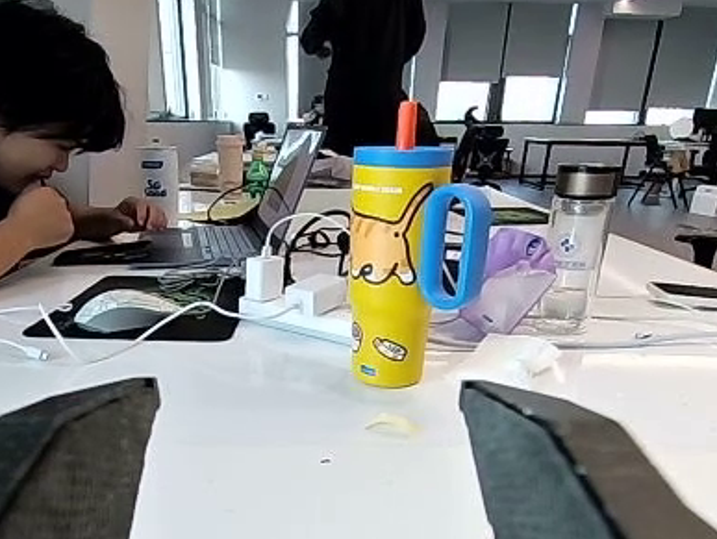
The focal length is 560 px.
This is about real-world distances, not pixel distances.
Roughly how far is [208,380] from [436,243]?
0.238 meters

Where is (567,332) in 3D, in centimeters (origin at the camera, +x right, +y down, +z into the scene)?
(24.4, 7.6, 68.2)

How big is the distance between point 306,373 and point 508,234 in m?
0.321

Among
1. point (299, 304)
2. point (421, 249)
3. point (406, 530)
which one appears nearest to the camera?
point (406, 530)

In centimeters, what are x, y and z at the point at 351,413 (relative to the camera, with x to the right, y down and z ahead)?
(-0.6, 12.0, 45.6)

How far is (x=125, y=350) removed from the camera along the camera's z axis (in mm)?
561

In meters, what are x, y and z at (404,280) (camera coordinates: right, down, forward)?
(0.039, 0.011, 0.492)

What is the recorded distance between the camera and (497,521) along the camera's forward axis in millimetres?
84

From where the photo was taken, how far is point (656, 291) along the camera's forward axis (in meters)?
0.841

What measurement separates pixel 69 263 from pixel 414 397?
0.678 metres

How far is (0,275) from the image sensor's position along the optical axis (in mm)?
746

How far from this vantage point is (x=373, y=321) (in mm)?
509

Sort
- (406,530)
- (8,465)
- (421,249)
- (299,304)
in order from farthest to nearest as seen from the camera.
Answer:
(299,304) → (421,249) → (406,530) → (8,465)

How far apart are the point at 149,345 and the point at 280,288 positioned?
17.4cm

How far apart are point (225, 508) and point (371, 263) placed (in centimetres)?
24.8

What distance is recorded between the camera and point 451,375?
550 mm

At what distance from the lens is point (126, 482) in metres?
0.081

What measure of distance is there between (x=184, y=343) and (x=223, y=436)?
0.679ft

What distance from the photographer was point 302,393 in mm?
486

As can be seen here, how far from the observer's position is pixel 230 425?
1.390 feet

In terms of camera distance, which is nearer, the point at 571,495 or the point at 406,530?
the point at 571,495

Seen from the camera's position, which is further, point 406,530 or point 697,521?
point 406,530

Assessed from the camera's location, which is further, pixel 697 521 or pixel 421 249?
pixel 421 249
